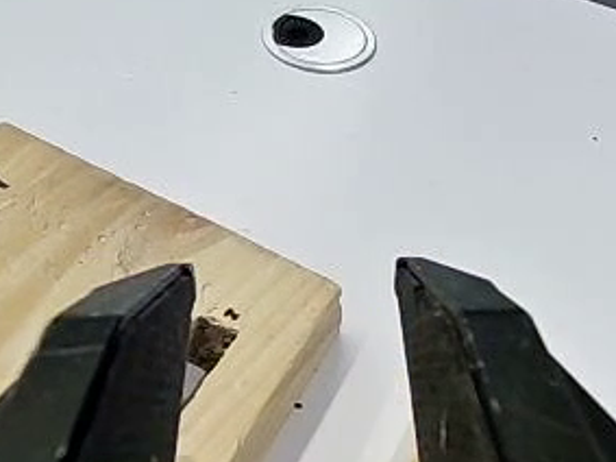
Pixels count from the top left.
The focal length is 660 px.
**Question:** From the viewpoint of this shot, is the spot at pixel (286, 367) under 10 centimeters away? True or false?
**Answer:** false

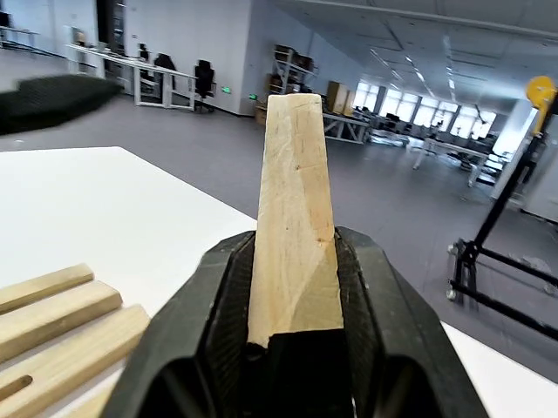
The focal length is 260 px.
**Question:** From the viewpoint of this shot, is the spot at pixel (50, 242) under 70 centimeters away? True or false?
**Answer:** true

